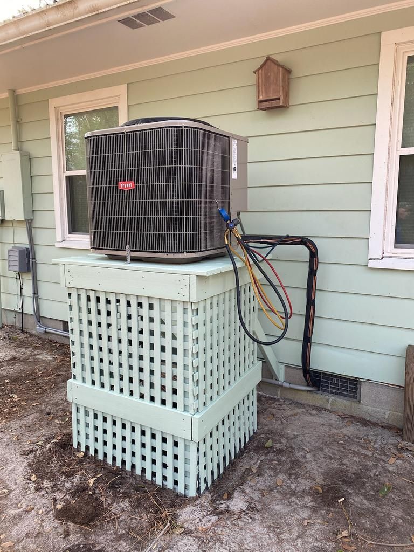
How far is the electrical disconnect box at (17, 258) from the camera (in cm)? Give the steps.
Edges: (18, 246), (18, 273)
Physical size ≈ 31.0 cm
Size in the image = 273 - 246 = 27 px
Focal length ≈ 390 px
Depth = focal length · physical size / size in the image = 390 · 31.0 / 27 = 447.8 cm
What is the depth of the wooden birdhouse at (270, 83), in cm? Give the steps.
Edges: (269, 56), (269, 110)
Physical size ≈ 36.5 cm
Size in the image = 110 - 56 = 54 px
Depth = focal length · physical size / size in the image = 390 · 36.5 / 54 = 263.6 cm
